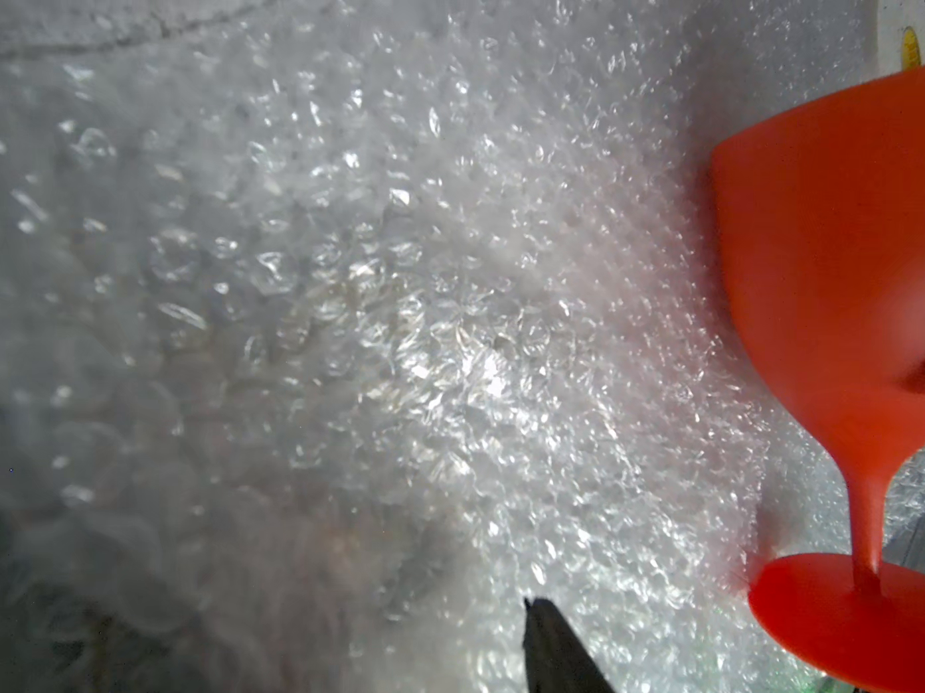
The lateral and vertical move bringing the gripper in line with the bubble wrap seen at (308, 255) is 2.9 cm left and 6.9 cm up.
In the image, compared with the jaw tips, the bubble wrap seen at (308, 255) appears higher.
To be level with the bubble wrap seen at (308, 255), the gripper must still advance 2.9 cm.
